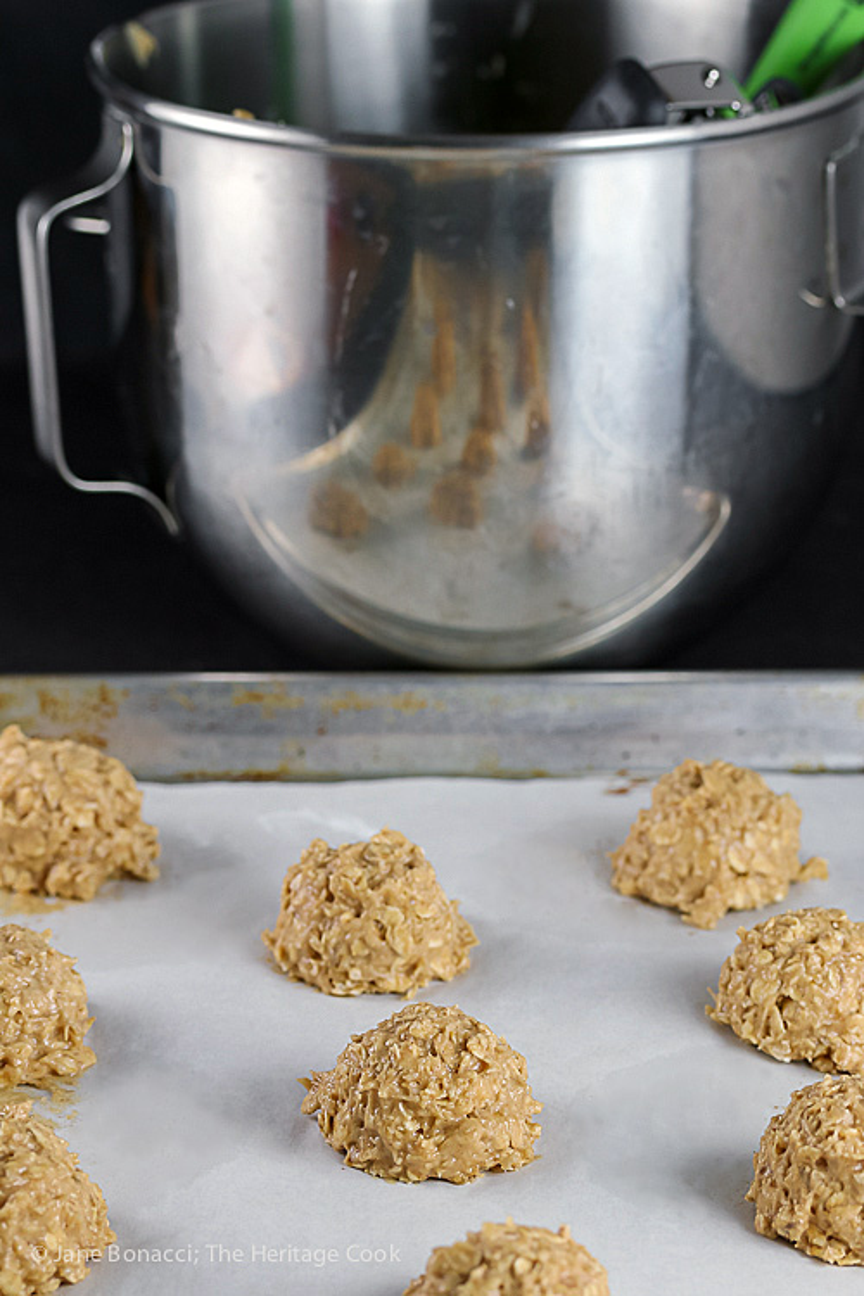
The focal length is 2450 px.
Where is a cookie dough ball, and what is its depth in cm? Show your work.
Location: (427, 1099)
Edges: (308, 1092), (541, 1105)
Size in pixels = sqrt((541 - 308)^2 + (1105 - 1092)^2) = 233 px
Real size ≈ 5.1 cm
Depth = focal length * real size / size in pixels = 2450 * 5.1 / 233 = 53.6 cm
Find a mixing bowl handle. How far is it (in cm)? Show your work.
Location: (42, 304)
Edges: (69, 484), (108, 132)
Size in pixels = sqrt((108 - 69)^2 + (484 - 132)^2) = 354 px
Real size ≈ 9.5 cm
Depth = focal length * real size / size in pixels = 2450 * 9.5 / 354 = 65.7 cm
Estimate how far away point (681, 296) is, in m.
0.626
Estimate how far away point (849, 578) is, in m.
0.792
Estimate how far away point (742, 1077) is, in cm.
55.6
